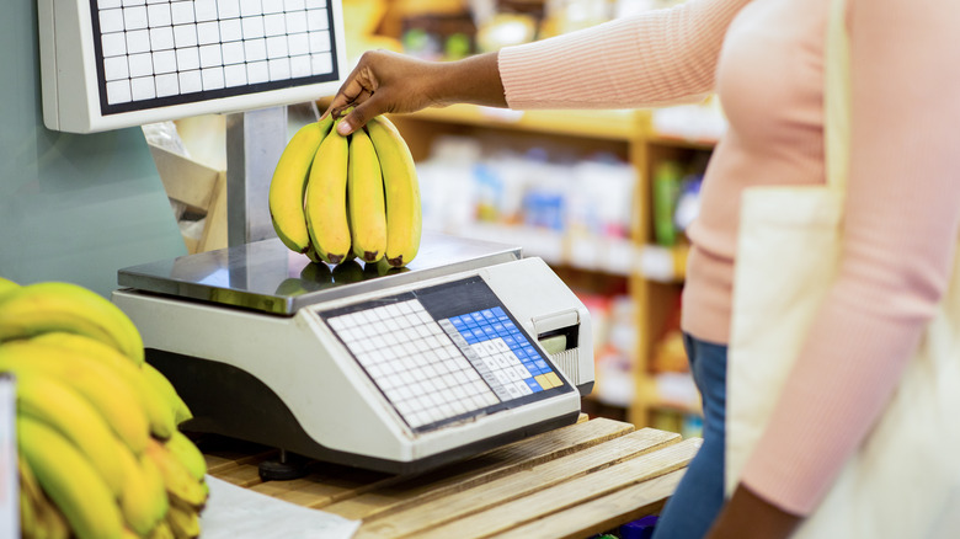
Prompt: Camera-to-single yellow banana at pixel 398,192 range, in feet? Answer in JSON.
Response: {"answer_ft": 5.9}

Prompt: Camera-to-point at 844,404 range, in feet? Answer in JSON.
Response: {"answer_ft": 4.4}

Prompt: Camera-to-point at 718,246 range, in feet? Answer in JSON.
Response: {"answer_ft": 4.8}

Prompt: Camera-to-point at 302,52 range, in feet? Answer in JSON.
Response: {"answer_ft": 6.3}

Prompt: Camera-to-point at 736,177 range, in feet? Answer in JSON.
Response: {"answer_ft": 4.7}

